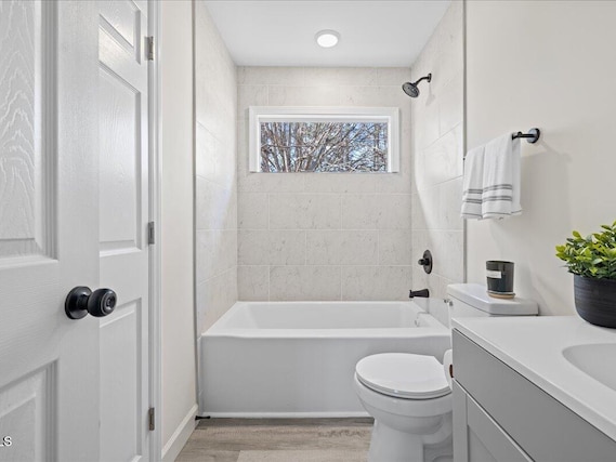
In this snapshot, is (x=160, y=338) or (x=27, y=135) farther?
(x=160, y=338)

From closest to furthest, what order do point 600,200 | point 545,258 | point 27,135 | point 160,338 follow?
point 27,135
point 600,200
point 545,258
point 160,338

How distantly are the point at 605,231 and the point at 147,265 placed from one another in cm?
159

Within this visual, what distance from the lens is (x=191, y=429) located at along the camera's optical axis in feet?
6.25

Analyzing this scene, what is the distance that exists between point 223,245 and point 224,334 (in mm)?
726

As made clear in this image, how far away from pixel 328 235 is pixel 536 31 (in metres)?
1.99

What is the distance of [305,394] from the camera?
2022 millimetres

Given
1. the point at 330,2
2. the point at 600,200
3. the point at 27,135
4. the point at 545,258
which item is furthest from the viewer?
the point at 330,2

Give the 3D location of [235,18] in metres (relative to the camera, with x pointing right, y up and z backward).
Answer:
(-0.49, 1.43, -2.33)

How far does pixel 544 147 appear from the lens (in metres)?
1.25

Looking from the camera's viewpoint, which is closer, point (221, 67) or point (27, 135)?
point (27, 135)

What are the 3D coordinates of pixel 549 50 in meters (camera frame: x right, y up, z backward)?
(0.89, 0.67, -1.22)

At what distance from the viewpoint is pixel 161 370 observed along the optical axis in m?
1.56

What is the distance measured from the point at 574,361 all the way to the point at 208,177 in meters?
2.04

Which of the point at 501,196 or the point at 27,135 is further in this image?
the point at 501,196

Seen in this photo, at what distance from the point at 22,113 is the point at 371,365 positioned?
1.52 meters

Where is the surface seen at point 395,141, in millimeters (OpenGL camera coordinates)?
(768, 783, -2951)

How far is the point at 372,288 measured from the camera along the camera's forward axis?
296 cm

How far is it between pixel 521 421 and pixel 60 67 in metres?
1.07

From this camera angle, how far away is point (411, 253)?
115 inches

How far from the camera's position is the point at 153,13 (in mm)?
1473

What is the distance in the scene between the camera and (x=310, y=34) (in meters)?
2.48

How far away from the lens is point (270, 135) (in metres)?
3.07
